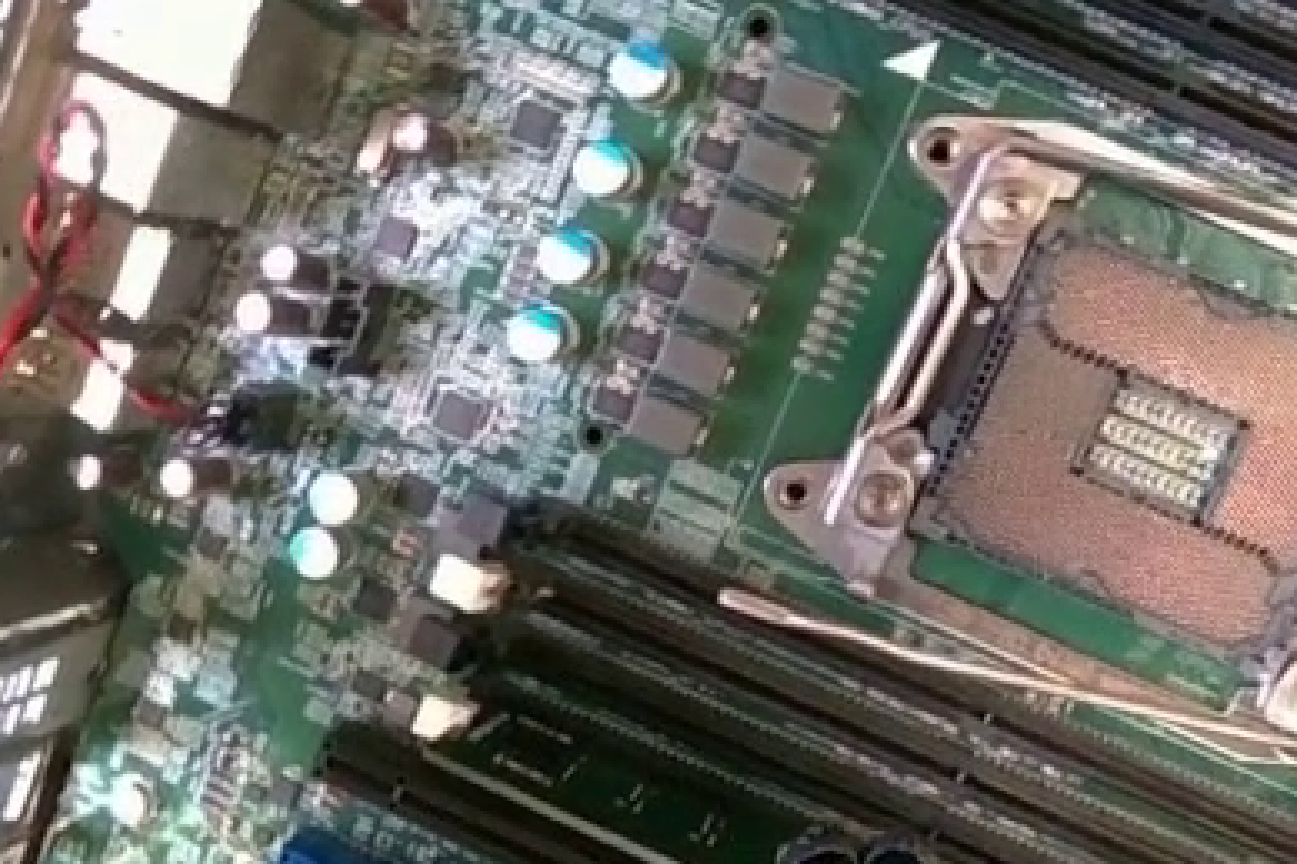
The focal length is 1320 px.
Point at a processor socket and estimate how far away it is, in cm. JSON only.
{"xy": [1158, 452], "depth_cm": 19.5}
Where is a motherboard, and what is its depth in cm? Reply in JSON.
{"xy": [788, 368], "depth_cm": 20.0}
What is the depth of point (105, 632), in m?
0.217
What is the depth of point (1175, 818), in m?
0.198
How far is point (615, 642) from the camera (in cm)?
20.4
